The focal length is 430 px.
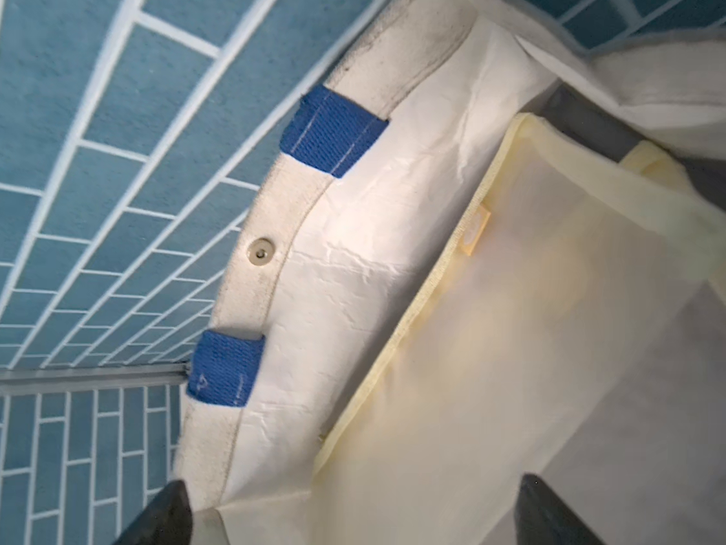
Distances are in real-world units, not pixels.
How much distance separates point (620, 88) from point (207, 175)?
0.232 meters

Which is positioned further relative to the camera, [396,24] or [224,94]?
[224,94]

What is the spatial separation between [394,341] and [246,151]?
13.5cm

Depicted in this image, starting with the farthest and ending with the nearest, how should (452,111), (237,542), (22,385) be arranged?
(22,385), (237,542), (452,111)

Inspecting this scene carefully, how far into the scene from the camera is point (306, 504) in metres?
0.274

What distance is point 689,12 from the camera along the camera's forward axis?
0.732 ft

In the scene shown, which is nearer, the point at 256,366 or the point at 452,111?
the point at 452,111

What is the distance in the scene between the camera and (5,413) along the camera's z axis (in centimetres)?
63.7

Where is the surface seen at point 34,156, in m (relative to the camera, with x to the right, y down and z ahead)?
(-0.178, -0.059, 0.223)

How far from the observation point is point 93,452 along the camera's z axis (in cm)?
70.4

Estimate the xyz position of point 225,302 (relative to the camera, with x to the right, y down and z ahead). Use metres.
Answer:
(-0.075, 0.015, 0.233)

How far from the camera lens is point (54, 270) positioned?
354 millimetres

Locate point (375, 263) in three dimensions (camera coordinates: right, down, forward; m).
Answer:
(0.007, -0.006, 0.266)

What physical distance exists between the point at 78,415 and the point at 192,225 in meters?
0.561

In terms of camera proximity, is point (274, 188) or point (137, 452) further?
point (137, 452)

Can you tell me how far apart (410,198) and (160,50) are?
0.133 metres

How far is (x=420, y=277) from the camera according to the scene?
28.0 cm

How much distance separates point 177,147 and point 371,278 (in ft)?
0.440

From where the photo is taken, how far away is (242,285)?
23.3 cm

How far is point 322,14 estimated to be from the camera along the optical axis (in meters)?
0.178

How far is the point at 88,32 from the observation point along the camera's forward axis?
0.164 m

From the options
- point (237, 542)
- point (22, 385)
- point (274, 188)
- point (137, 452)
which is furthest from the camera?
point (137, 452)

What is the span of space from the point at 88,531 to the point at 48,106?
28.06 inches
